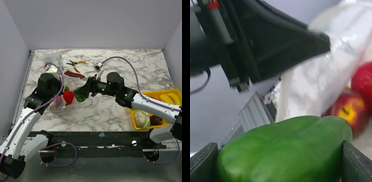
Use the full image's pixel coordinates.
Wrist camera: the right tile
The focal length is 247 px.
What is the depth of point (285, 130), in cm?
13.7
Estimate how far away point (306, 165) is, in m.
0.11
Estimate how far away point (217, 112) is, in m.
0.72
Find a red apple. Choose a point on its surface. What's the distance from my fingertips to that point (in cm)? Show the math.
Where the fingertips would meet: pixel (281, 148), depth ≈ 14.9 cm
Red apple: pixel (350, 109), depth ≈ 37.6 cm
Forward = object depth - fingertip depth = 37.6 - 14.9 = 22.7 cm
Right of the fingertips ≈ 9.5 cm
Down from the fingertips ≈ -2.9 cm
Total distance = sqrt(forward^2 + right^2 + down^2) = sqrt(22.7^2 + 9.5^2 + (-2.9)^2) = 24.8 cm
